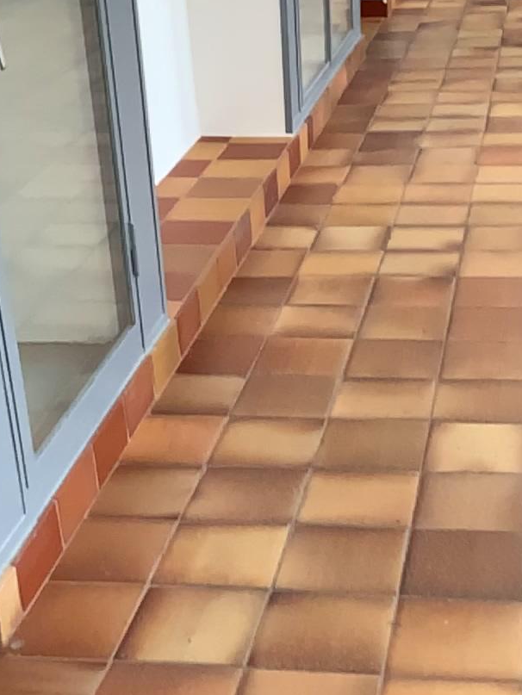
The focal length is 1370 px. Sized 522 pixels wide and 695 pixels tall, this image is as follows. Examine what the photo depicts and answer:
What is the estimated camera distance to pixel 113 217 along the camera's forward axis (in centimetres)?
348

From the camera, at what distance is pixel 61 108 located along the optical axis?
325cm

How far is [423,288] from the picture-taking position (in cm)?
408

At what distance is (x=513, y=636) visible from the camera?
2.44 meters

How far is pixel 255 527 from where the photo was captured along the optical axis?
9.40 feet

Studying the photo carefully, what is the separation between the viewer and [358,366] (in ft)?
11.8

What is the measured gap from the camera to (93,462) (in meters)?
3.12

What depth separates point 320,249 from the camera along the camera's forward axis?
14.5 feet

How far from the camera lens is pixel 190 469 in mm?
3115
